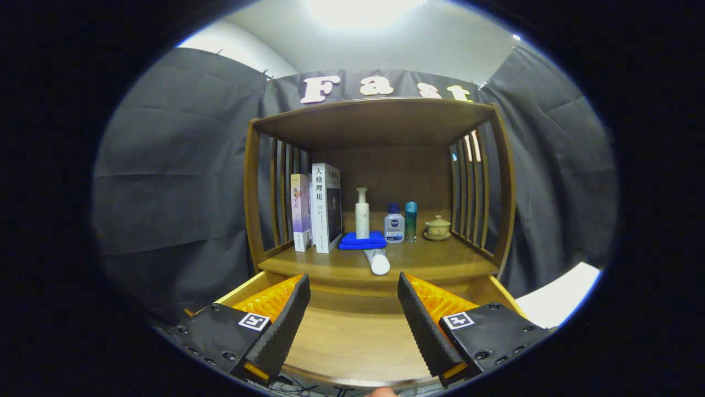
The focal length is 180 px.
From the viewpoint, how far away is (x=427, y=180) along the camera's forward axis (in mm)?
613

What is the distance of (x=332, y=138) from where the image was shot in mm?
523

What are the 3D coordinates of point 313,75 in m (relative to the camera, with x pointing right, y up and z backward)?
(-0.371, 1.291, -1.130)

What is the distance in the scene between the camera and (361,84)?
3.749 ft

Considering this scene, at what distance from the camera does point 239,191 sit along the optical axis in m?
0.841

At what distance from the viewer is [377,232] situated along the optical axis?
60.6 cm

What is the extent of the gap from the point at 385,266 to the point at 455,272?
144 millimetres

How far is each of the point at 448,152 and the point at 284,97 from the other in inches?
48.18

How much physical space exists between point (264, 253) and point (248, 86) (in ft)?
4.497

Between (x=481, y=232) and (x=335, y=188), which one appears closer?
(x=481, y=232)

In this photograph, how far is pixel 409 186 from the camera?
62.7cm

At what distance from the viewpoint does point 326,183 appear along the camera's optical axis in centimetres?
47.4

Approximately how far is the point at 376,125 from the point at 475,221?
396 mm

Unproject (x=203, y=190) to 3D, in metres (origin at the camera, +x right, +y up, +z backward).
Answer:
(-0.755, 0.087, -0.652)

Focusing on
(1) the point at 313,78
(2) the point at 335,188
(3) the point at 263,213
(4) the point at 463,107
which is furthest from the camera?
(1) the point at 313,78

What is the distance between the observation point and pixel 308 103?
1100 mm

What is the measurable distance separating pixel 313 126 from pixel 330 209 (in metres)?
0.263

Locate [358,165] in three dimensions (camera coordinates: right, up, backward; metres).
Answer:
(0.011, 0.171, -0.656)

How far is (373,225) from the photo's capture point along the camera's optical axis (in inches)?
25.81

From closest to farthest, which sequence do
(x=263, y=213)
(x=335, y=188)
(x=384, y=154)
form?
(x=335, y=188)
(x=384, y=154)
(x=263, y=213)

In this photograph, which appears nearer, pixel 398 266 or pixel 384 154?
pixel 398 266

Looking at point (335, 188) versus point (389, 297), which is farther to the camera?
point (335, 188)

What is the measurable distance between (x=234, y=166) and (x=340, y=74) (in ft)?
3.927
